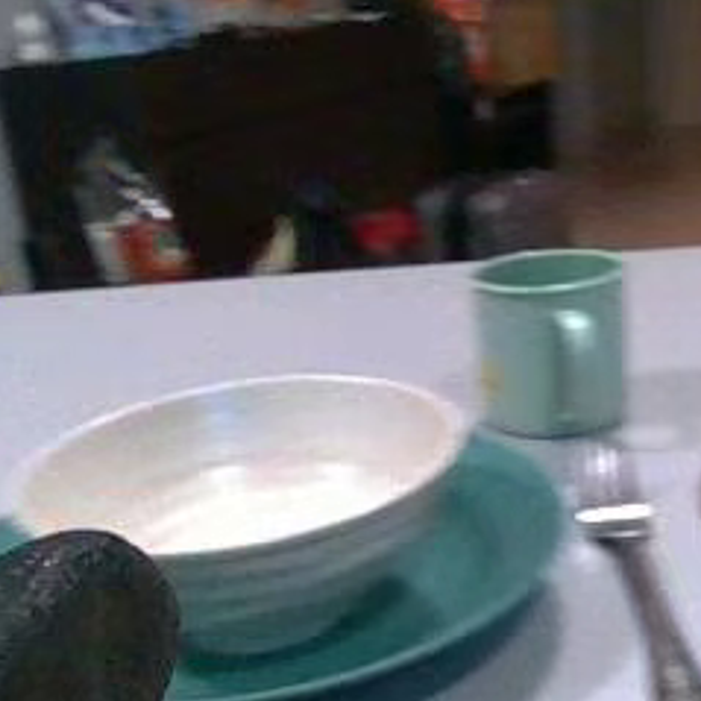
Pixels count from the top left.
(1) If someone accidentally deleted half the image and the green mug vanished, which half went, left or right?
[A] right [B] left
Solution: [A]
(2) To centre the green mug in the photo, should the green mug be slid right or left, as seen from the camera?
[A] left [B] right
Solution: [A]
